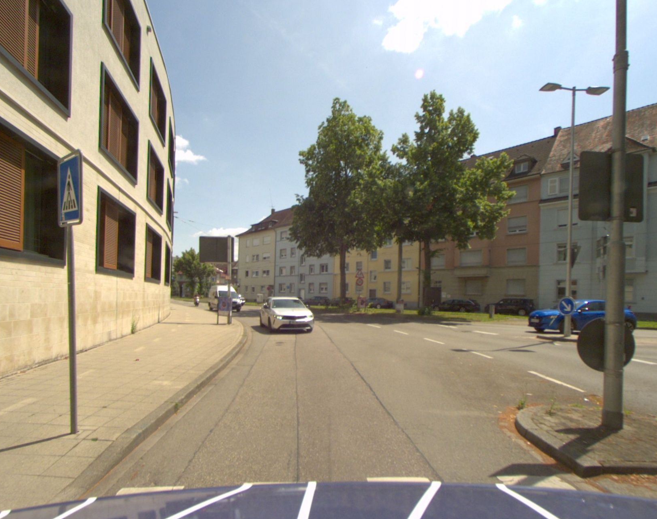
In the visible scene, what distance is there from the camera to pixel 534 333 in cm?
1533

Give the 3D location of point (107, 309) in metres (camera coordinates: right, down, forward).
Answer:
(-5.83, 1.32, 9.32)

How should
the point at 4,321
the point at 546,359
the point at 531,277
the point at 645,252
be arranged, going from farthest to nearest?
the point at 531,277
the point at 645,252
the point at 546,359
the point at 4,321

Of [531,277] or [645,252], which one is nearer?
[645,252]

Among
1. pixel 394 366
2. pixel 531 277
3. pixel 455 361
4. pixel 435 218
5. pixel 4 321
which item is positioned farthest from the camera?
pixel 531 277

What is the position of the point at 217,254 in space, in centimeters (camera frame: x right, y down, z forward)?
(-522, -21, 1713)

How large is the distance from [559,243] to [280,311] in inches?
1230

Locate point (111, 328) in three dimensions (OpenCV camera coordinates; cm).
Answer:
(-589, 187, 958)

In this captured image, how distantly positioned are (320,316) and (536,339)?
1434 centimetres

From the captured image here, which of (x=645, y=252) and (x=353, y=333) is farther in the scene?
(x=645, y=252)

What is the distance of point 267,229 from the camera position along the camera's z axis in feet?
224

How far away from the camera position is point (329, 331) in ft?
51.4

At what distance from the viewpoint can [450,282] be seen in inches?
1664

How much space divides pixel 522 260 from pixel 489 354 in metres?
31.3

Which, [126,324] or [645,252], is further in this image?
[645,252]

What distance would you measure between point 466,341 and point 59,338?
1157cm

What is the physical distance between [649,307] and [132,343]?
37209 mm

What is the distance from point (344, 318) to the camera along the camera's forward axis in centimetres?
2295

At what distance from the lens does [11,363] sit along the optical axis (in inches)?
219

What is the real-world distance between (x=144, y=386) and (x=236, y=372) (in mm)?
2168

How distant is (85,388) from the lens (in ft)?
18.1

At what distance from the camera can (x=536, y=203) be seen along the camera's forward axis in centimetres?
3711

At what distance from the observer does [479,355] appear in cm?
952
